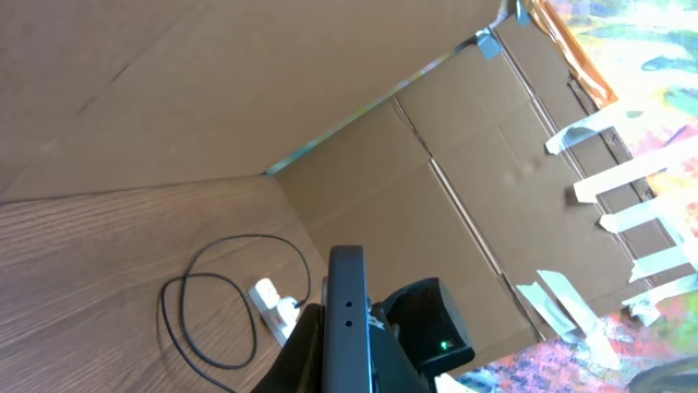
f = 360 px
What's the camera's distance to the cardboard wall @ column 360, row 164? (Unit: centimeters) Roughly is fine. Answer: 106cm
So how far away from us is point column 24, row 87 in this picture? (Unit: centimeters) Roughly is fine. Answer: 30cm
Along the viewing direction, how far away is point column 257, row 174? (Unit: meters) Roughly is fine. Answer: 1.03m
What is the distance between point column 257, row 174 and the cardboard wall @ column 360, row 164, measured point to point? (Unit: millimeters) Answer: 302mm
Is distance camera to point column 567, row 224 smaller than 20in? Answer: No
